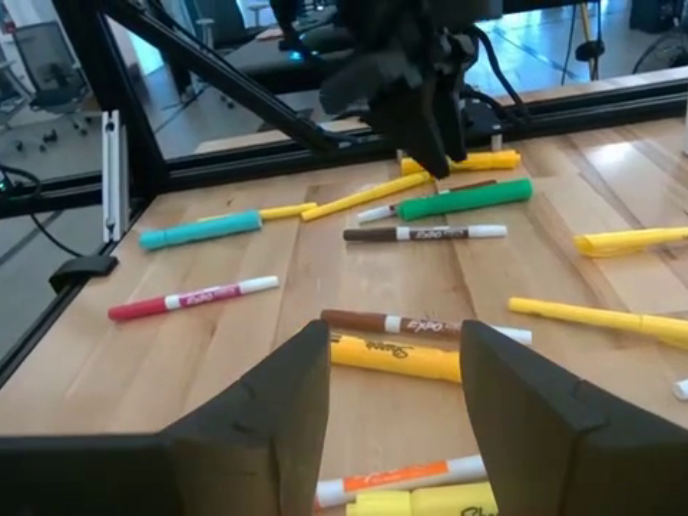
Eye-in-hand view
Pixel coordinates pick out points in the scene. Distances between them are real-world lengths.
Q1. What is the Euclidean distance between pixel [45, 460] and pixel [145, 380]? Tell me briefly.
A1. About 30.2 cm.

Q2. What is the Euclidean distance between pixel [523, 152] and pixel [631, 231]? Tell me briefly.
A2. About 19.7 cm.

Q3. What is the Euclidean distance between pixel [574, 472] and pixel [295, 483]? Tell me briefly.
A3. About 3.9 cm.

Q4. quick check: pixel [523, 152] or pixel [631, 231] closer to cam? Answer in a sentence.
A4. Pixel [631, 231] is in front.

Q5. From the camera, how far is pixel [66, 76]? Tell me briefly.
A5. Depth: 385.1 cm.

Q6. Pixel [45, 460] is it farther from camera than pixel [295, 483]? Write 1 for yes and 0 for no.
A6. 0

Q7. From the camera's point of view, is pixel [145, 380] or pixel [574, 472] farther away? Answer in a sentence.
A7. Pixel [145, 380] is more distant.

